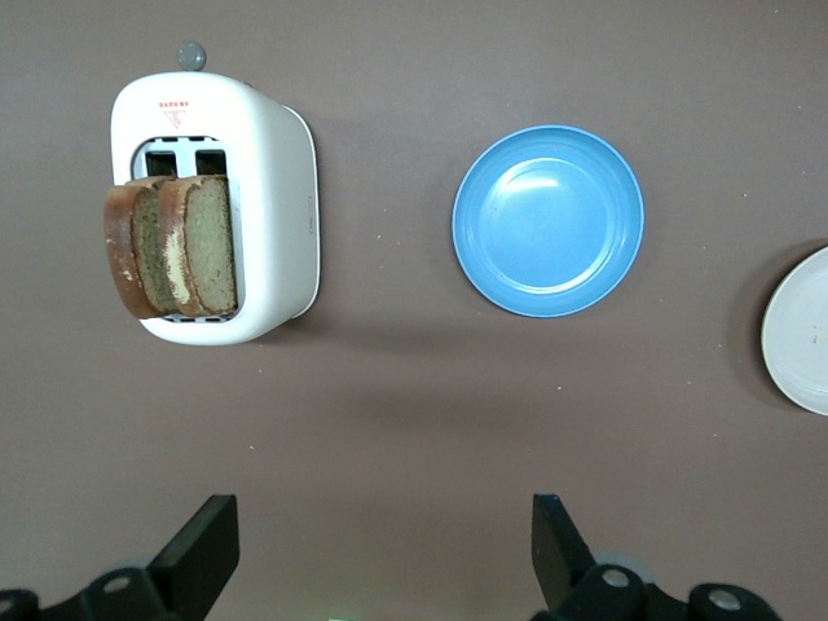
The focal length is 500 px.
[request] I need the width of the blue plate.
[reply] 20 cm
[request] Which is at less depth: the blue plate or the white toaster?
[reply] the white toaster
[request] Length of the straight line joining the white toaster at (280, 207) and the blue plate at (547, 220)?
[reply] 28 cm
